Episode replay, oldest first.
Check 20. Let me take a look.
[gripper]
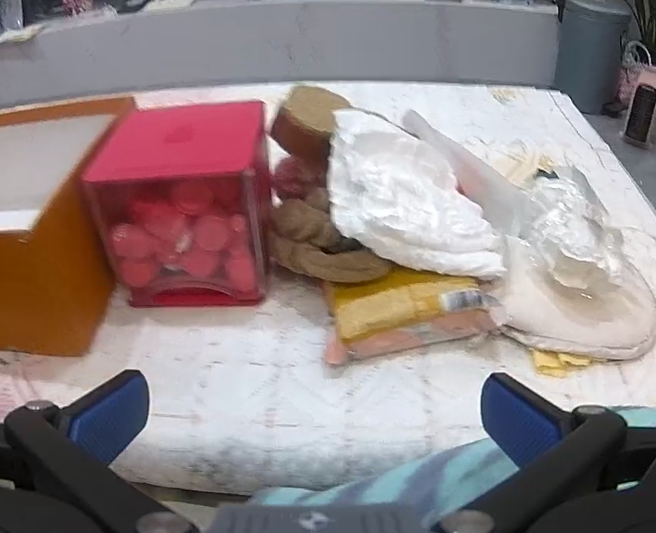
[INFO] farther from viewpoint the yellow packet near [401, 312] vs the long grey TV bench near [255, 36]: The long grey TV bench
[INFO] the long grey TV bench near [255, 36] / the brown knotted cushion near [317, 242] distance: 155 cm
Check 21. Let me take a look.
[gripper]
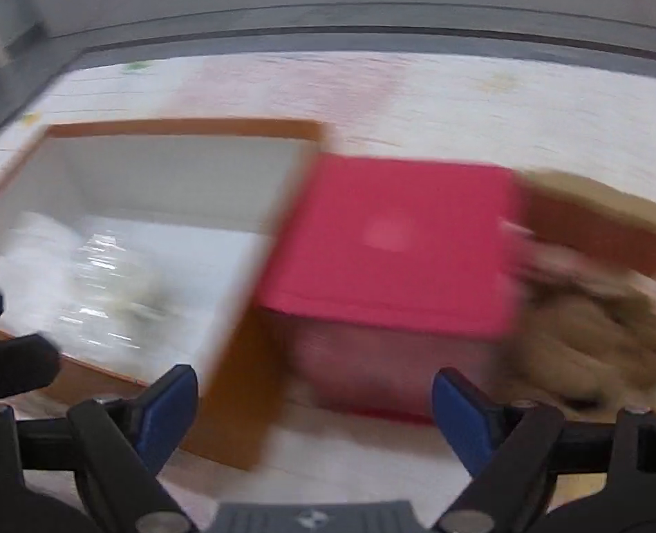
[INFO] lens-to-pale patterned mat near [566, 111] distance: 48 cm
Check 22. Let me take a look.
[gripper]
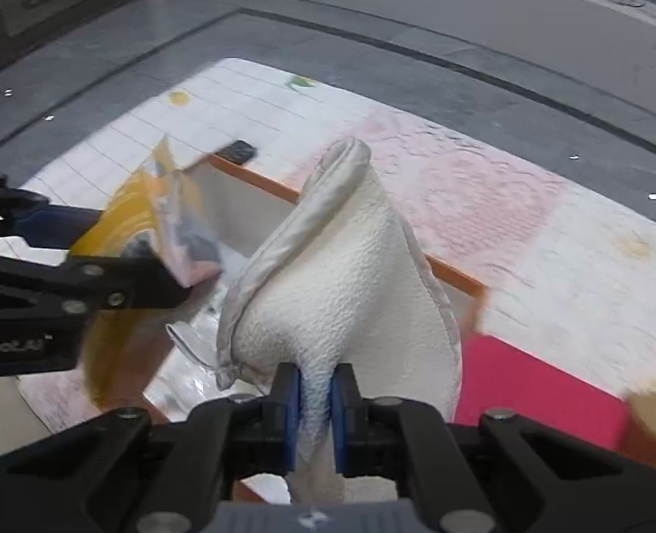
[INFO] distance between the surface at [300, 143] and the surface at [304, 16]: 148 cm
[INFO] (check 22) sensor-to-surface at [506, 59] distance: 160 cm
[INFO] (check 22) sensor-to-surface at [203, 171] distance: 47 cm
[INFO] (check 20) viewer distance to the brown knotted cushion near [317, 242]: 36 cm
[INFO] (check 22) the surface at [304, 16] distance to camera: 189 cm
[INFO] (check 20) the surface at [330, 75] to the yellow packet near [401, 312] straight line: 159 cm
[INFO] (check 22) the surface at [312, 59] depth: 164 cm
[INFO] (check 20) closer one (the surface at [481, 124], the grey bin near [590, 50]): The surface at [481, 124]
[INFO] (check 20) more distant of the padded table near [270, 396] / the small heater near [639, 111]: The small heater
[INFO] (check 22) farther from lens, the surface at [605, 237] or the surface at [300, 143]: The surface at [300, 143]
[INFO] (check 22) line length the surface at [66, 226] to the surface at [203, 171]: 29 cm
